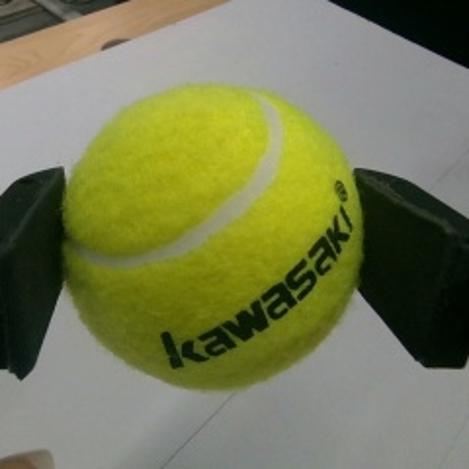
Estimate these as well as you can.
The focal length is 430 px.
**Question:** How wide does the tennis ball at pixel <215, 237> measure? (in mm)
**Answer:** 65 millimetres.

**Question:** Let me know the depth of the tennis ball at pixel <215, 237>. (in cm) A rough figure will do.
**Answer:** 8 centimetres.

